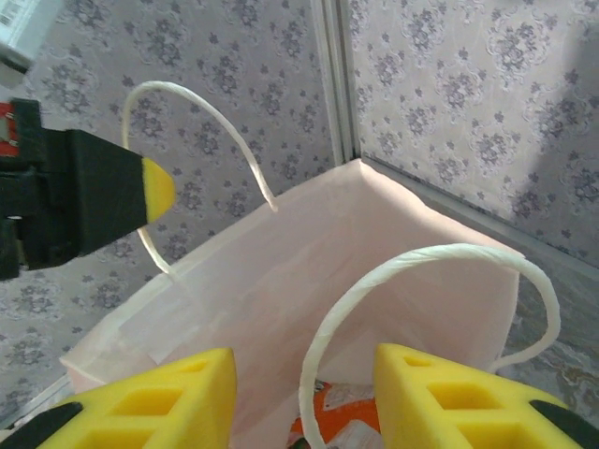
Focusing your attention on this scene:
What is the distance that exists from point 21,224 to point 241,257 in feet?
0.392

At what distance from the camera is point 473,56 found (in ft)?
1.371

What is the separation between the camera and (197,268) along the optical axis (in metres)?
0.221

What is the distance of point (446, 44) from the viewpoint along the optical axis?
433 millimetres

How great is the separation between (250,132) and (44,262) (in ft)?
1.369

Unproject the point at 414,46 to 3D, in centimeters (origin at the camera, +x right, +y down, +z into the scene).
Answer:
(14.6, -23.1, 46.8)

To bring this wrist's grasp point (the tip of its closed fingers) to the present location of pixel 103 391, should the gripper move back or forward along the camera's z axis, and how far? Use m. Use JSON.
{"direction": "back", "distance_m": 0.025}

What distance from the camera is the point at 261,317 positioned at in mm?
277

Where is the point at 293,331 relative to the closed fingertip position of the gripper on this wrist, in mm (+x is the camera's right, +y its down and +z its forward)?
(-7, 57, 223)

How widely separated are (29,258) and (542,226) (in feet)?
1.790

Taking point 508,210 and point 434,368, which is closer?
point 434,368

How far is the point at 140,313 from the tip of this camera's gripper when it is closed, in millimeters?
147

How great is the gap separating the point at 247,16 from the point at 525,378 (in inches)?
20.68

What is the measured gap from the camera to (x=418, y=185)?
0.595m

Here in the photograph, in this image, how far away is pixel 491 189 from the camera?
50.9cm

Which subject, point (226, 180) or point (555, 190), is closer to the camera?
point (555, 190)

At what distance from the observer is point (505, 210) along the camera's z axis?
0.511 metres

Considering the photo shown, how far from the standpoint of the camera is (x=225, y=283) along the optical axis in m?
0.239

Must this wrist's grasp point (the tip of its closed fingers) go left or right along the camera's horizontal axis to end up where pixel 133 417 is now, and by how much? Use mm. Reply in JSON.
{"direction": "left", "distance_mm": 28}

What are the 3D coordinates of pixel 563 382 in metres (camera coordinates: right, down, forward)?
(0.266, 0.159, 0.366)

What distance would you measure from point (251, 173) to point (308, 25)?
0.764 feet

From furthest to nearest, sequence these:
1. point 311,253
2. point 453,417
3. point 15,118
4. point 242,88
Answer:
1. point 242,88
2. point 311,253
3. point 15,118
4. point 453,417

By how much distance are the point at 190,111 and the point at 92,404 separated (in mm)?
455

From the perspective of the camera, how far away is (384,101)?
1.858 feet

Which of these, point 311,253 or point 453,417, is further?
point 311,253

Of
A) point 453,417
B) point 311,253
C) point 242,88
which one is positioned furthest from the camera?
point 242,88

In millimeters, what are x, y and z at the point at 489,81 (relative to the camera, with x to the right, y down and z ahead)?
(219, -166, 419)
